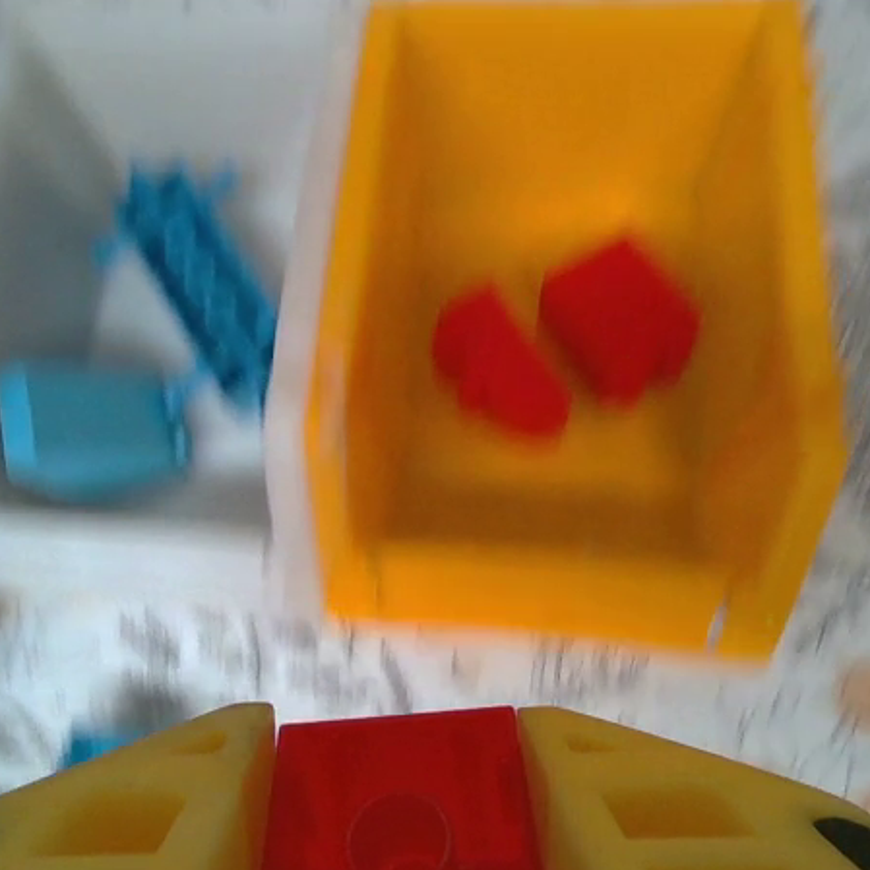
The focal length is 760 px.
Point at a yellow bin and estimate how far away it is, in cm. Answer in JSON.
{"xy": [526, 132], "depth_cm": 25.2}
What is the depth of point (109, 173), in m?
0.284
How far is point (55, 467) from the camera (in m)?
0.221
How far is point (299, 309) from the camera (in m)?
0.190
